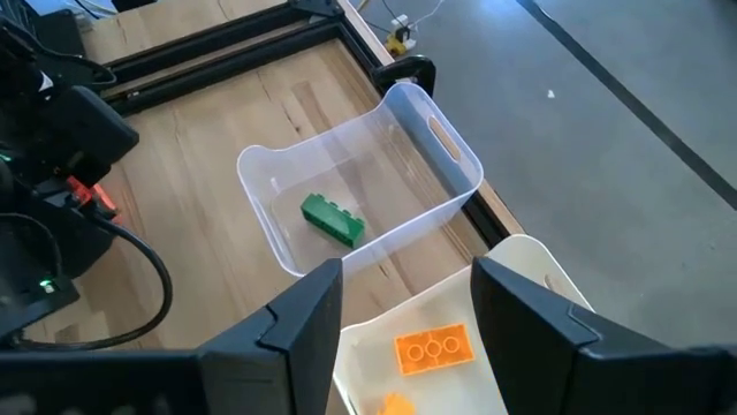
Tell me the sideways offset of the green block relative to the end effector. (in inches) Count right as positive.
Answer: -2.1
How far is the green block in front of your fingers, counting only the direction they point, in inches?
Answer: 9.4
